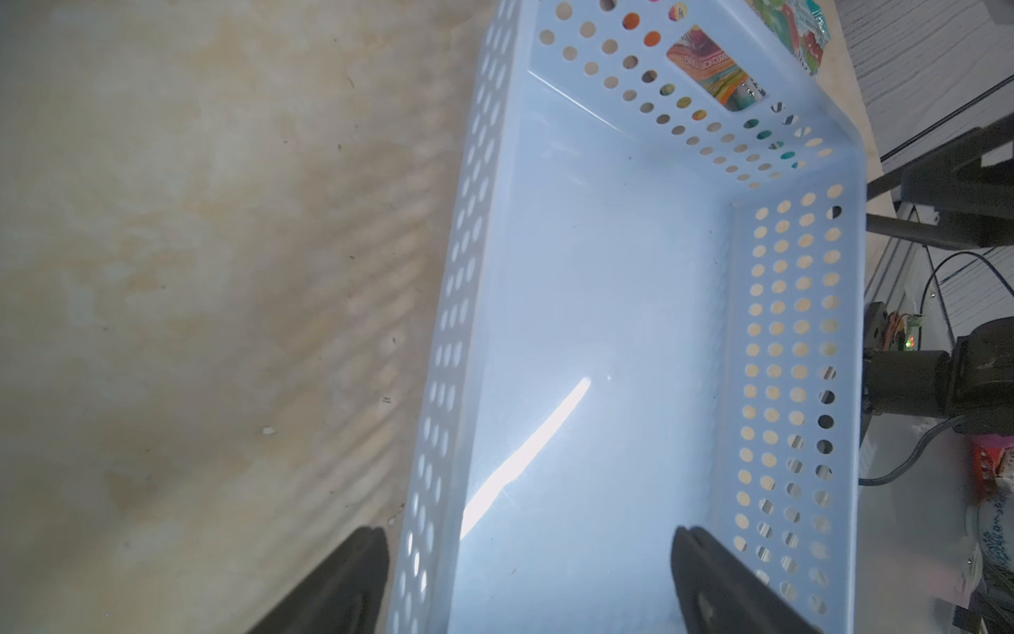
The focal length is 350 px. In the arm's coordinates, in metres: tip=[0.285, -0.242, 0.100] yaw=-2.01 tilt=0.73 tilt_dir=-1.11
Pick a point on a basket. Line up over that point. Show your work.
Basket: at (642, 397)
Going straight down, the gripper lands at: (435, 464)
Offset right in the image ≈ 0.133 m
Offset up in the image ≈ 0.024 m
Image right, in the arm's axes = (cos(yaw), sin(yaw)) = (cos(-2.01), sin(-2.01)) = (-0.425, -0.905)
Image up, in the arm's axes = (-sin(yaw), cos(yaw)) = (0.905, -0.425)
Move = offset right * image right + offset up * image up = 0.133 * (-0.425, -0.905) + 0.024 * (0.905, -0.425) = (-0.035, -0.131) m
New position = tip + move = (0.285, -0.242) + (-0.035, -0.131) = (0.250, -0.373) m
Distance to move = sqrt((-0.035)^2 + (-0.131)^2) = 0.136 m
Lined up already (within 0.02 m)? 0.136 >= 0.02, so no
